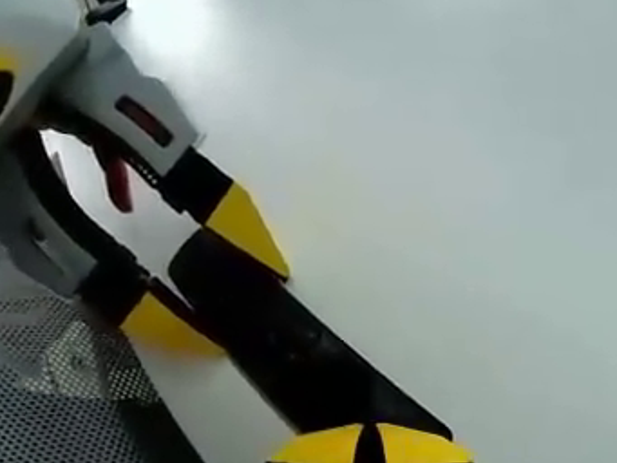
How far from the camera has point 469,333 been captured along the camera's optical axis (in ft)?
0.453

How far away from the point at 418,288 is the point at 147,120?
5.06 inches

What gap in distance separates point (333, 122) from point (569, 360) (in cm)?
17.3

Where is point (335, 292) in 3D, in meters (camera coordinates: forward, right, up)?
(0.167, 0.012, -0.027)

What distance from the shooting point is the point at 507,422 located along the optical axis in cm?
11.7

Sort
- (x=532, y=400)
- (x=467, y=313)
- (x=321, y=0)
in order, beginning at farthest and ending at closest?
1. (x=321, y=0)
2. (x=467, y=313)
3. (x=532, y=400)

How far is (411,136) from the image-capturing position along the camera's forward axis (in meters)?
0.191

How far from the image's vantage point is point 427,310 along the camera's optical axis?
149mm

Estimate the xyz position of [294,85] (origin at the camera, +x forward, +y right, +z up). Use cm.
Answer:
(24.3, -1.2, 9.7)

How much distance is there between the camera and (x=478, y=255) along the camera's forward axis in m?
0.151

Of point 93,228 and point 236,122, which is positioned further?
point 236,122

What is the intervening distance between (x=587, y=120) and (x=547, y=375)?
13.7 cm

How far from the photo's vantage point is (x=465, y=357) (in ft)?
0.442

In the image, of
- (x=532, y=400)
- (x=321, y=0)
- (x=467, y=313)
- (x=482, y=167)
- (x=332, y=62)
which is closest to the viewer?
(x=532, y=400)

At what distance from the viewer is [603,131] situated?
6.01 inches

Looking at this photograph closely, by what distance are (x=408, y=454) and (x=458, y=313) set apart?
0.077m

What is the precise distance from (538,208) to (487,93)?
7.9 centimetres

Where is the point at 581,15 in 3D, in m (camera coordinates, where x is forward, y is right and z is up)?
(0.194, 0.192, 0.167)

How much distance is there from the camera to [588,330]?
11.9cm

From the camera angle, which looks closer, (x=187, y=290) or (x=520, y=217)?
(x=520, y=217)

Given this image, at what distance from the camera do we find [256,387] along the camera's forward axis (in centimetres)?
15.7

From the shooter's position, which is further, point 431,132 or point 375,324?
point 431,132

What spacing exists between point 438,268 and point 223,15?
340mm
